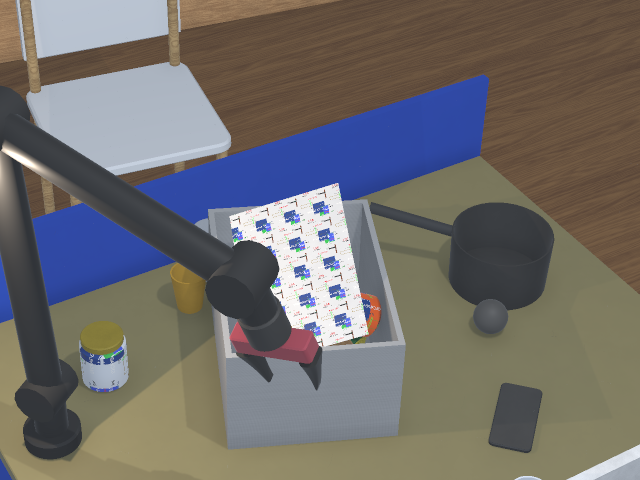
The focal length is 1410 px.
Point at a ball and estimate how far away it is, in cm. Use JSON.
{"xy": [490, 316], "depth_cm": 264.7}
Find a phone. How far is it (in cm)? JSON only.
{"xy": [515, 418], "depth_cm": 250.9}
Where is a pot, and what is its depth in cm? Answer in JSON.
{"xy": [493, 244], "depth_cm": 288.7}
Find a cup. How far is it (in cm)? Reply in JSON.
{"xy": [187, 289], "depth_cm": 266.3}
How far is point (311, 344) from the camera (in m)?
2.017
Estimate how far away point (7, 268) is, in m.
2.183
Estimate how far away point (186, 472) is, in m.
2.401
